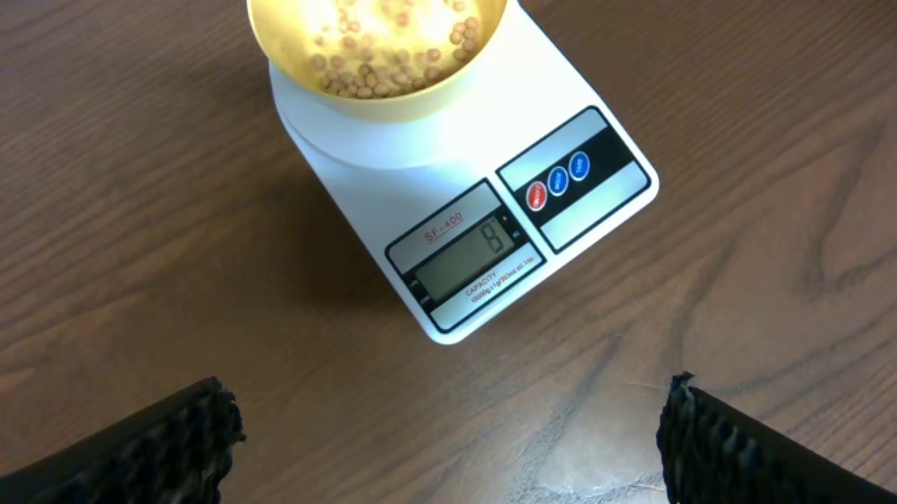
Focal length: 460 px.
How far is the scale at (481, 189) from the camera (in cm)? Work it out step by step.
Real size ≈ 15.0 cm
Opposite edges: (347, 218), (565, 60)
Size in the image = √((565 - 347)² + (218 - 60)²) = 269 px
Distance from the camera = focal length · real size / size in the image = 460 · 15.0 / 269 = 25.7 cm
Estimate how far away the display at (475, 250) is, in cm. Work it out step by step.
Real size ≈ 5.1 cm
Opposite edges: (425, 286), (504, 231)
Size in the image = √((504 - 425)² + (286 - 231)²) = 96 px
Distance from the camera = focal length · real size / size in the image = 460 · 5.1 / 96 = 24.4 cm
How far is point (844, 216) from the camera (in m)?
0.252
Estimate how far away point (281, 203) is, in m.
0.270
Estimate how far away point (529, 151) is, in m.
0.246
